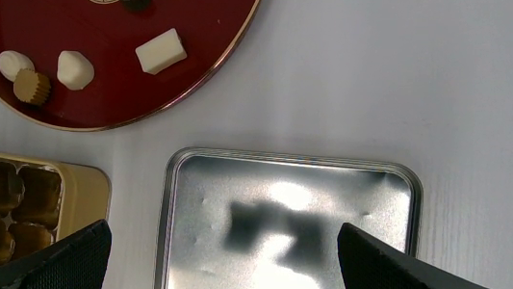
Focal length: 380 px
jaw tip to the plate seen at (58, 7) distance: 30.7 centimetres
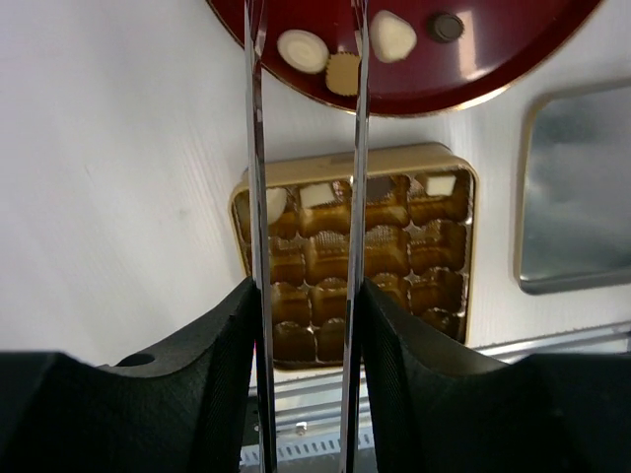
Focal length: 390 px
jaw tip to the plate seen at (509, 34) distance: 25.2 centimetres
